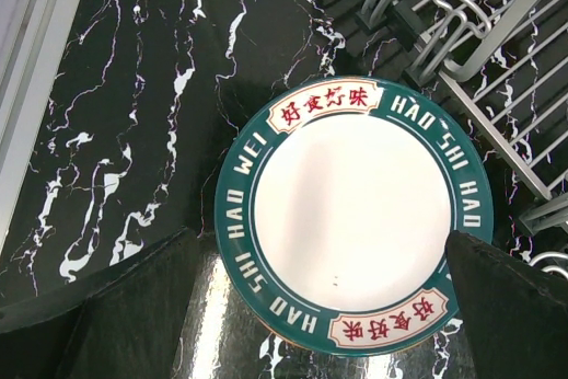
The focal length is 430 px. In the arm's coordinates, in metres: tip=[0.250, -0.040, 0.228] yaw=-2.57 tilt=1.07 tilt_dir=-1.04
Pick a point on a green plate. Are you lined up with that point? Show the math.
Green plate: at (347, 183)
Where the gripper would land, going straight down: (311, 260)
Error right in the image ≈ 0.026 m
Error up in the image ≈ 0.058 m
Image right, in the arm's axes = (cos(yaw), sin(yaw)) = (cos(-2.57), sin(-2.57)) = (-0.841, -0.541)
Image up, in the arm's axes = (-sin(yaw), cos(yaw)) = (0.541, -0.841)
Move = error right * image right + error up * image up = 0.026 * (-0.841, -0.541) + 0.058 * (0.541, -0.841) = (0.010, -0.063) m
Target = tip + move = (0.250, -0.040) + (0.010, -0.063) = (0.260, -0.103) m
Length of the move = sqrt(0.010^2 + (-0.063)^2) = 0.064 m
Lined up (within 0.02 m)? 0.064 >= 0.02, so no
